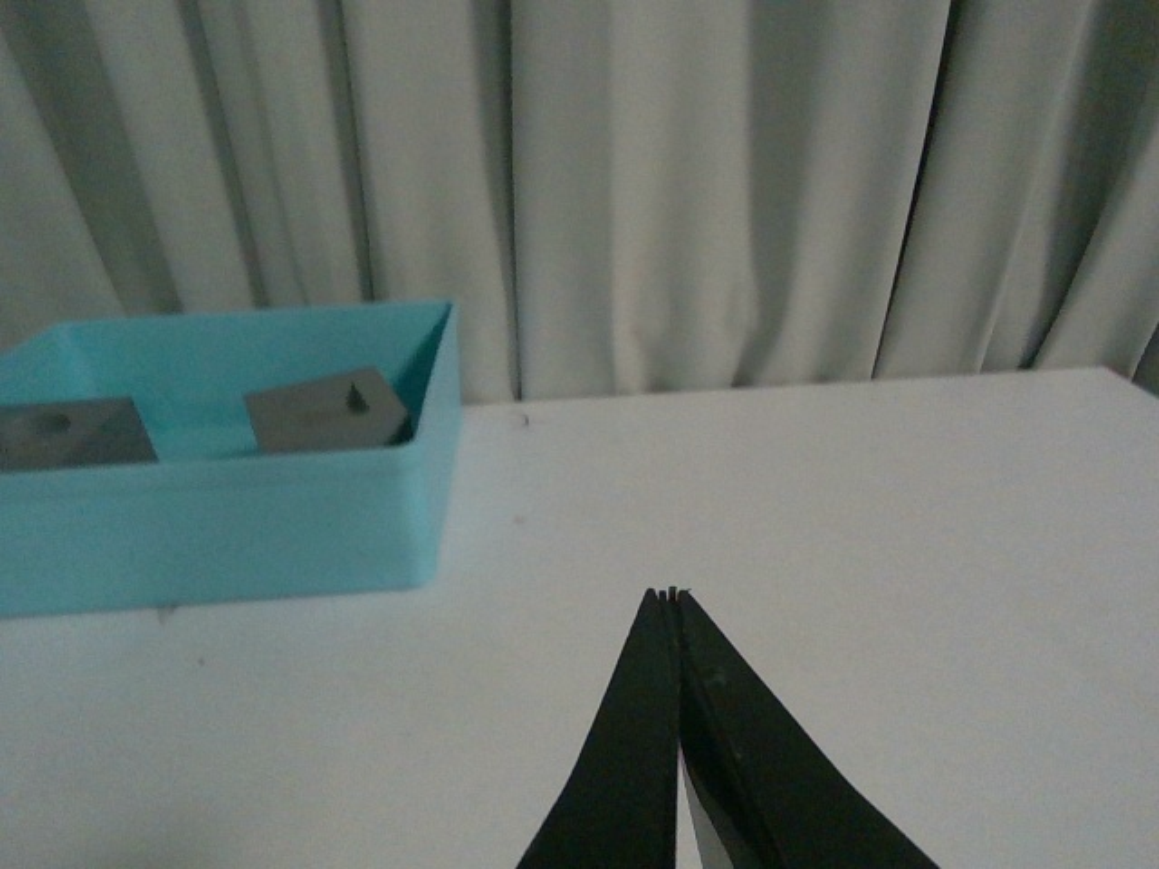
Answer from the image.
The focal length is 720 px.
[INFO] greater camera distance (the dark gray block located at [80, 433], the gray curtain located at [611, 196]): the gray curtain
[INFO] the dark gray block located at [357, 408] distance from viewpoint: 48 centimeters
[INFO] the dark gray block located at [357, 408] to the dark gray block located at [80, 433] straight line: 16 centimeters
